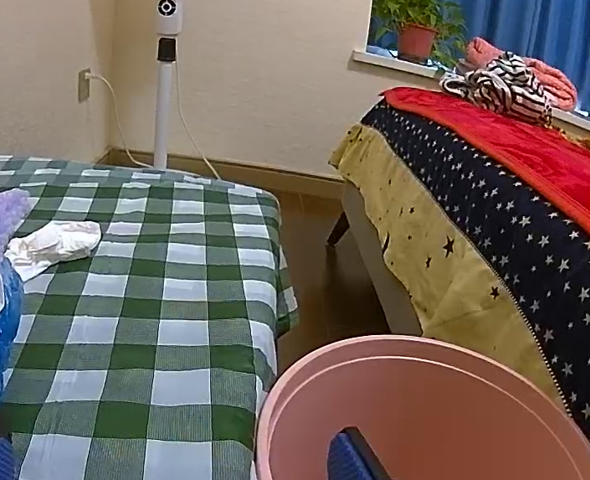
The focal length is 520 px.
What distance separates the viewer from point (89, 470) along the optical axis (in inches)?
8.23

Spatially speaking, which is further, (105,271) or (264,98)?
(264,98)

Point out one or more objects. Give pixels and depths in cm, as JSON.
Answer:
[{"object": "starred cover", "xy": [588, 281], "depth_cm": 35.5}, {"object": "pink bin", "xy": [438, 431], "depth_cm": 39.6}]

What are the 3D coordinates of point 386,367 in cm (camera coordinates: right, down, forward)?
(7.2, 9.4, 38.4)

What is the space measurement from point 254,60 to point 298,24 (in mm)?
179

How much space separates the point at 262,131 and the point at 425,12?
0.76m

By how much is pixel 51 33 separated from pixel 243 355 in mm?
992

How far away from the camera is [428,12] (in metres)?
1.70

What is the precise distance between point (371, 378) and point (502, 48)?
219.6 centimetres

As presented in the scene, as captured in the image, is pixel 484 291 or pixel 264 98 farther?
pixel 264 98

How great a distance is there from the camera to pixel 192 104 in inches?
61.16

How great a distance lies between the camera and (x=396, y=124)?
3.110 ft

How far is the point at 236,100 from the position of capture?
1568mm

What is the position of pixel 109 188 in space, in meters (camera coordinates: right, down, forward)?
(-0.204, -0.060, 0.546)

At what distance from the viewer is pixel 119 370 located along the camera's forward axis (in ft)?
0.91

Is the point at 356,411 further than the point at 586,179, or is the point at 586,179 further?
the point at 586,179

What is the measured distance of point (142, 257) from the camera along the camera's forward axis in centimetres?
41.0

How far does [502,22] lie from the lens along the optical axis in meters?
2.08
